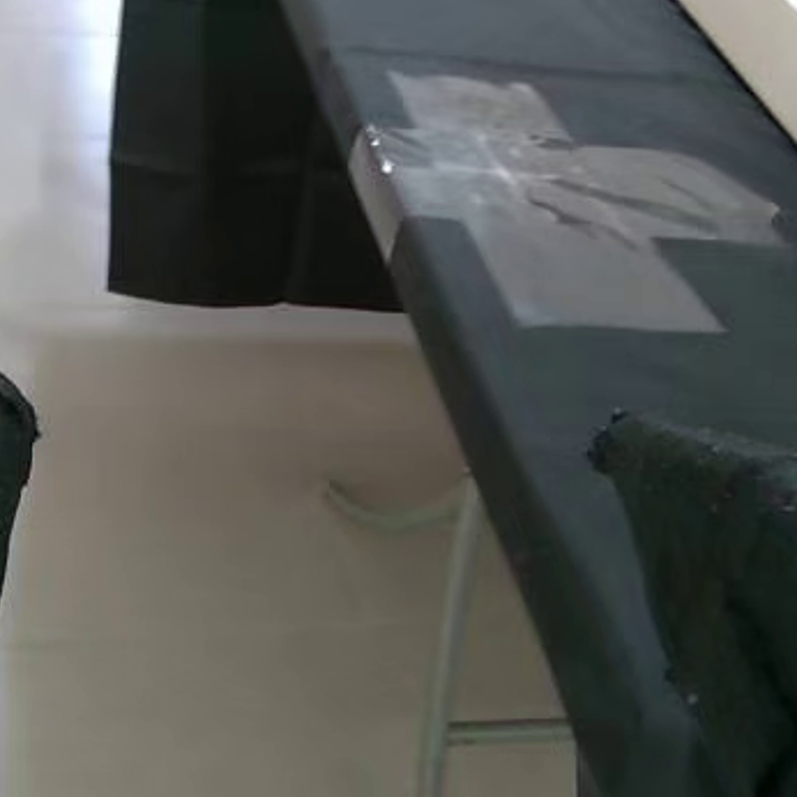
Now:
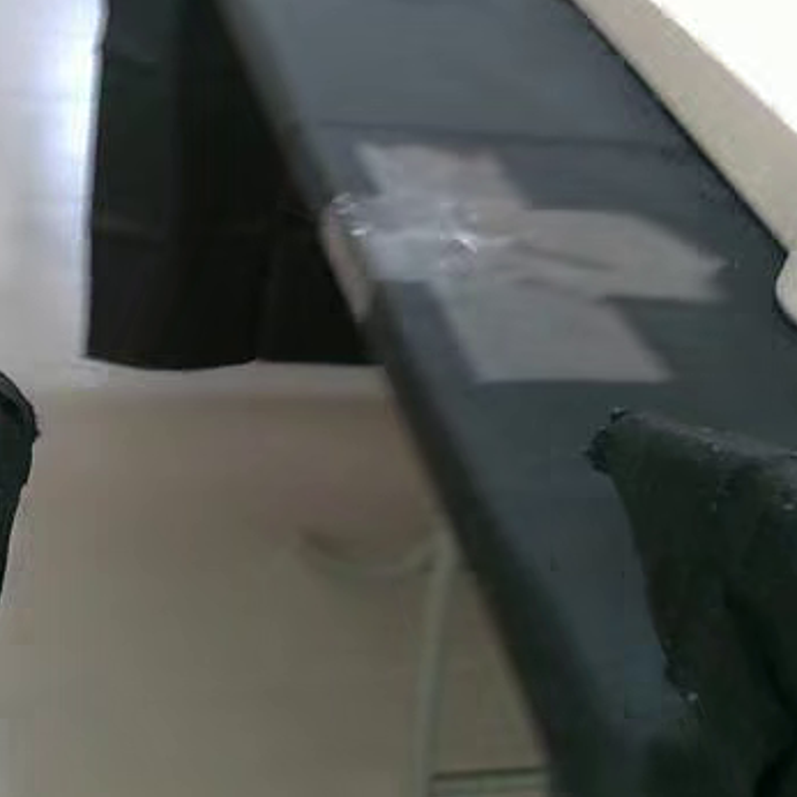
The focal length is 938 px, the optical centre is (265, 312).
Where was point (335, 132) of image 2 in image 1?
[364, 60]
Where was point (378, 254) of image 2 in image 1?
[411, 190]
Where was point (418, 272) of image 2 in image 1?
[452, 210]
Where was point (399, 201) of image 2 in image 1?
[433, 134]
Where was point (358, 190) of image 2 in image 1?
[388, 122]
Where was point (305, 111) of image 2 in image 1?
[335, 38]
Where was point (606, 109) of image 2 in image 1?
[659, 41]
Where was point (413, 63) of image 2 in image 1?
out of view
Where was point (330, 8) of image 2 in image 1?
out of view
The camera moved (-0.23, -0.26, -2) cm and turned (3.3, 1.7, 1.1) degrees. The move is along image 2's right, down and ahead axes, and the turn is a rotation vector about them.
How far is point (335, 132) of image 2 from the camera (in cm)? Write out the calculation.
Same point in image 1: (364, 60)
Lens distortion: small
With the camera's turn undone = (364, 60) rotated by (-3.3, -1.7, -1.1) degrees = (331, 116)
Disparity in y = 116 − 132 = -16 px
Pixels from centre = 116 − 312 = -196 px
Depth = (focal length × move down − pixels from centre × move ahead) / disparity = (938 × (-0.26) − (-196) × (-2)) / (-16) = (-243.88 − 392) / (-16) = -635.88 / (-16) = 39.7 cm
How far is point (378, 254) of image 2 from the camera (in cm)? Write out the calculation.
Same point in image 1: (411, 190)
Lens distortion: small
With the camera's turn undone = (411, 190) rotated by (-3.3, -1.7, -1.1) degrees = (380, 242)
Disparity in y = 242 − 254 = -12 px
Pixels from centre = 242 − 312 = -70 px
Depth = (focal length × move down − pixels from centre × move ahead) / disparity = (938 × (-0.26) − (-70) × (-2)) / (-12) = (-243.88 − 140) / (-12) = -383.88 / (-12) = 32.0 cm
